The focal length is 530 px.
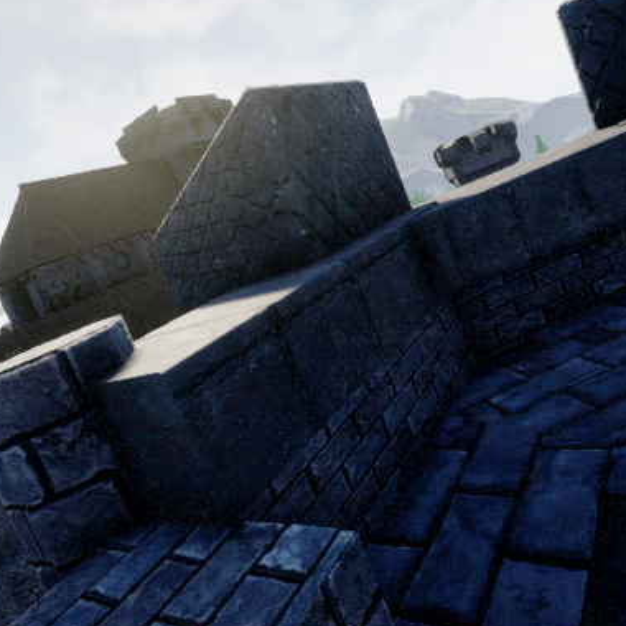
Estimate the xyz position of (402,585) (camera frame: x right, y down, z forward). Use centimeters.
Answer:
(31, 93, 194)

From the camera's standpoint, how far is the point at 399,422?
2.60 m

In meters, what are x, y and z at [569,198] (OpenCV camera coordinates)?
(1.57, -0.72, 3.26)

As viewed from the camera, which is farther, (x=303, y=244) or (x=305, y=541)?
(x=303, y=244)

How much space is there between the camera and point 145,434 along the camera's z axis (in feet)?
5.79

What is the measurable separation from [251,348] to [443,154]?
5183 cm

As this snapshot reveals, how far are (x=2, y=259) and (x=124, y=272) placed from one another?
7363 millimetres

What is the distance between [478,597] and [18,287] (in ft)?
118

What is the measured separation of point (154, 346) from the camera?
2138 mm

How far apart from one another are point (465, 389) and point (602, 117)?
2505 millimetres

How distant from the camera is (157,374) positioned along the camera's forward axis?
1.61 meters

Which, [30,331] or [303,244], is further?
[30,331]

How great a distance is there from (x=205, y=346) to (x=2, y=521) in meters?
27.3

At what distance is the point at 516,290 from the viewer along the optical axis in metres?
3.51

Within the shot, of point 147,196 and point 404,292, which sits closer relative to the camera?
point 404,292

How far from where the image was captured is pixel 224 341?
1.81 meters

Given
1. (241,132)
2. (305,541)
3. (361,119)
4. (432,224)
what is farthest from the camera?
(361,119)

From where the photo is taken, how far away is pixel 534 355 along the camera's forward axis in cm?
331

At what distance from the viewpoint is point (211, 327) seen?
2051 millimetres

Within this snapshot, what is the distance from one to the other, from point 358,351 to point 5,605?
87.0ft

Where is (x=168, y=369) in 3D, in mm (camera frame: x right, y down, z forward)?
(-445, 165, 1621)

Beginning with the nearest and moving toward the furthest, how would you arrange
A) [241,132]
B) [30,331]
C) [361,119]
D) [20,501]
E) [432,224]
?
[20,501]
[241,132]
[432,224]
[361,119]
[30,331]

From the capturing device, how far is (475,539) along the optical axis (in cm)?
201
